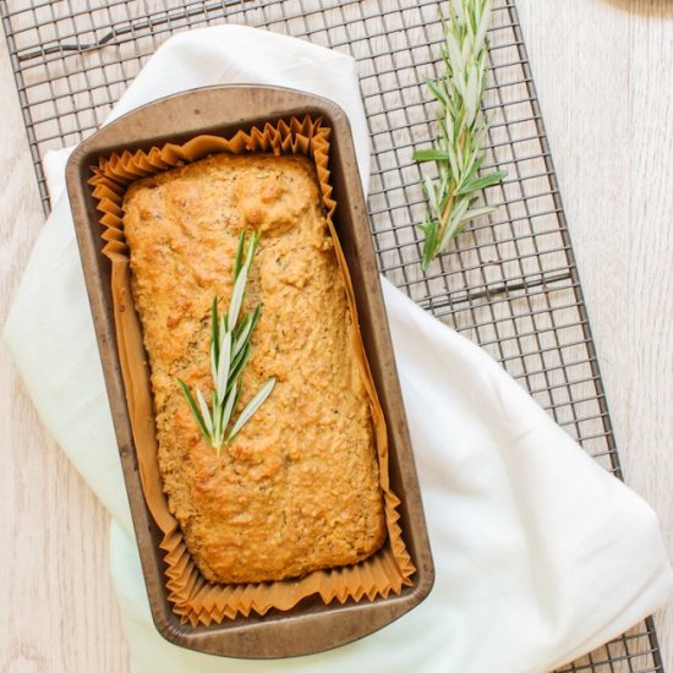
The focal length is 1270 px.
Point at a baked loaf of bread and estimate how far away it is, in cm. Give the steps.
Location: (293, 342)
Endpoints: (212, 158), (296, 573)
Size in pixels = √((296 - 212)² + (573 - 158)²) = 423 px
Real size ≈ 19.6 cm
Distance = focal length · real size / size in pixels = 1270 · 19.6 / 423 = 58.8 cm
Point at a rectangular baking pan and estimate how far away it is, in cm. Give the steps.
Location: (375, 335)
Endpoints: (198, 91), (311, 649)
Size in pixels = √((311 - 198)² + (649 - 91)²) = 569 px
Real size ≈ 25.6 cm
Distance = focal length · real size / size in pixels = 1270 · 25.6 / 569 = 57.1 cm
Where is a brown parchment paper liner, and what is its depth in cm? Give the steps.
Location: (141, 403)
Endpoints: (181, 146), (280, 608)
Size in pixels = √((280 - 181)² + (608 - 146)²) = 472 px
Real size ≈ 21.9 cm
Distance = focal length · real size / size in pixels = 1270 · 21.9 / 472 = 58.9 cm
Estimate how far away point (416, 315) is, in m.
0.644
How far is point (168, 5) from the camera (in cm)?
67.3
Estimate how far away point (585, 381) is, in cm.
66.3
